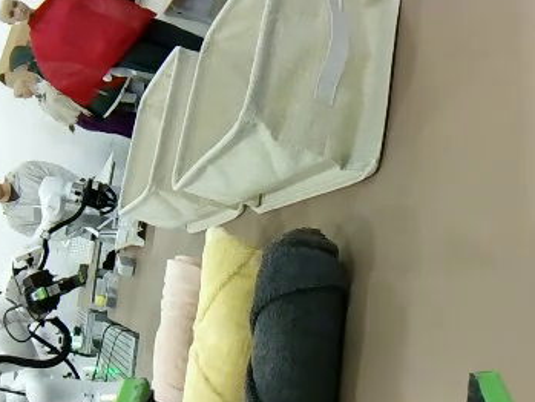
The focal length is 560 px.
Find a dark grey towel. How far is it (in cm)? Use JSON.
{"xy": [301, 286], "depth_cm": 45.4}
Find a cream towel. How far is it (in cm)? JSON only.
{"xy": [183, 278], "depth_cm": 77.8}
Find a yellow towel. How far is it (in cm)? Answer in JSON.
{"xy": [219, 352], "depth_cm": 60.5}
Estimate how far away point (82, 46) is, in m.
3.095
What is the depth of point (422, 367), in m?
0.394
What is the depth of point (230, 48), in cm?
70.3
